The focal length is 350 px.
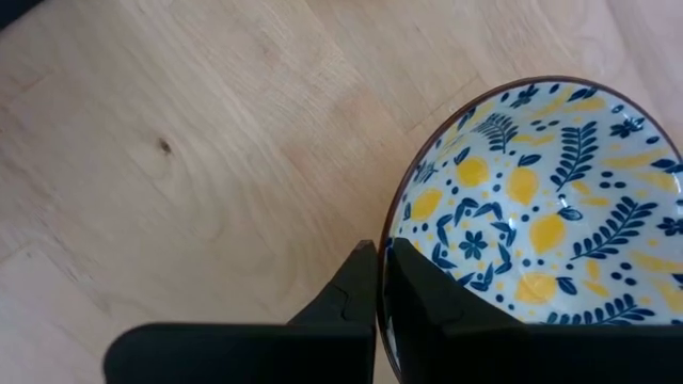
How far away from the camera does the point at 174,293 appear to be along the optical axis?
139 mm

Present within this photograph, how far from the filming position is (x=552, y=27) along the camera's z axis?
0.533 feet

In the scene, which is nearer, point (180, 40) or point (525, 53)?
point (180, 40)

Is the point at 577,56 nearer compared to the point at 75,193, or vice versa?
the point at 75,193

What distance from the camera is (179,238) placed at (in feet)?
0.45

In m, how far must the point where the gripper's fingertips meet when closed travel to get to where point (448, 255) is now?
0.04

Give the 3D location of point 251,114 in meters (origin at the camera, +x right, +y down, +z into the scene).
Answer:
(-0.038, -0.033, 0.141)

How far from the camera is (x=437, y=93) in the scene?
0.507 feet

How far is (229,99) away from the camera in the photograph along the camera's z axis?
0.14 meters

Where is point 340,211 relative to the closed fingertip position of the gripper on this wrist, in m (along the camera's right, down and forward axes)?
(-0.012, -0.011, 0.040)

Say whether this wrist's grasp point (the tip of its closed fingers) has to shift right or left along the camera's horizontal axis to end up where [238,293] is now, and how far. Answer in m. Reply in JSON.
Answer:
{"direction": "left", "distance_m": 0.054}

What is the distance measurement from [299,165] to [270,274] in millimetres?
47

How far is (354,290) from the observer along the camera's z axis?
2.76 inches

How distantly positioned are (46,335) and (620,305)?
216 mm

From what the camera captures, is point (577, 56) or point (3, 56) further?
point (577, 56)

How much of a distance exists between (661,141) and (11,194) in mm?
230

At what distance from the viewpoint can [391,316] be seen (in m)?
0.09

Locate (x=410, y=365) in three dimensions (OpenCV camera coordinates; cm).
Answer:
(1.4, 3.7, 7.4)

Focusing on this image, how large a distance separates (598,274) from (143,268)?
0.18 m

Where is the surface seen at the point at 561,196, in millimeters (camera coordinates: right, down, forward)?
(90, 1, 142)

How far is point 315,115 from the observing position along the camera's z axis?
146 mm

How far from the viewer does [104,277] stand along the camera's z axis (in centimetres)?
13.4

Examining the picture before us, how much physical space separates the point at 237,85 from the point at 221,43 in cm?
1.8

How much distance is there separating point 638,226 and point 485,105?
3.07 inches

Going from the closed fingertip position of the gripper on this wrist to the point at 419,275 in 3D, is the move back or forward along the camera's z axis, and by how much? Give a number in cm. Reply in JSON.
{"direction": "back", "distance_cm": 3.2}
